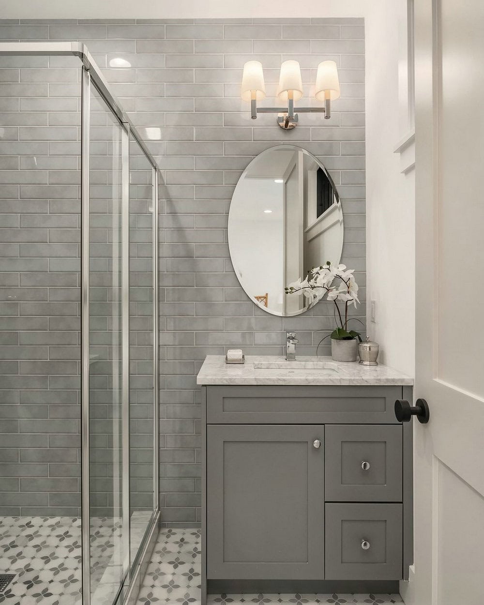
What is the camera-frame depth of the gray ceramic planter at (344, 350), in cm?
219.7
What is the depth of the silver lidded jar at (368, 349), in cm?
204.7
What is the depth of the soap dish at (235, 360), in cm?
211.1
